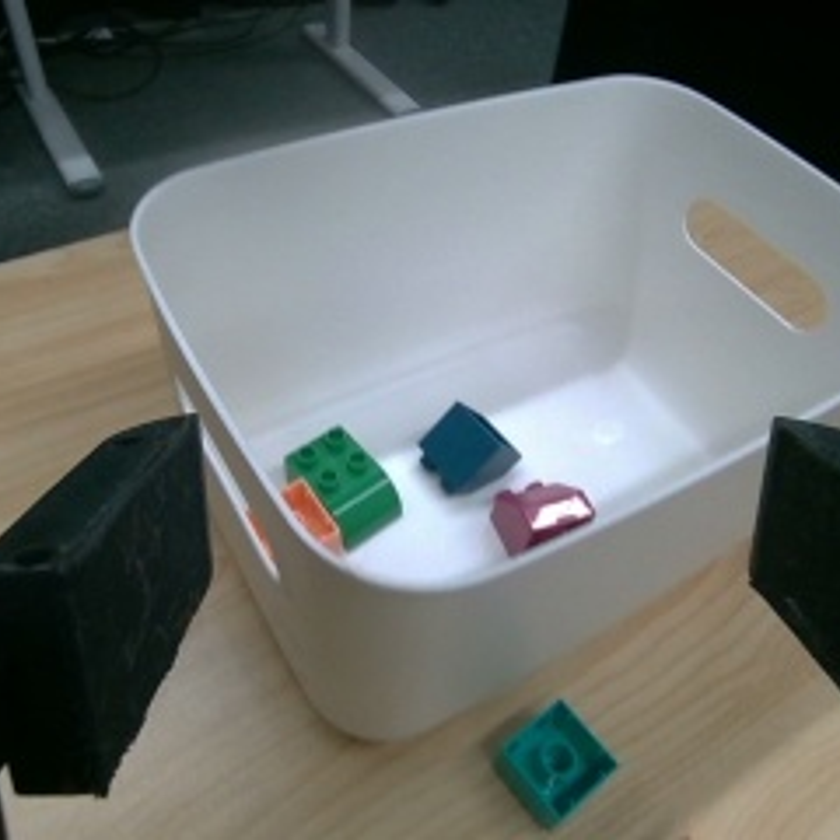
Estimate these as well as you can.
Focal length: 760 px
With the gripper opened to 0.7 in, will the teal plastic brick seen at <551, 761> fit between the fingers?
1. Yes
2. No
2
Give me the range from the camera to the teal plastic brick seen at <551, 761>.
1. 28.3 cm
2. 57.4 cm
1
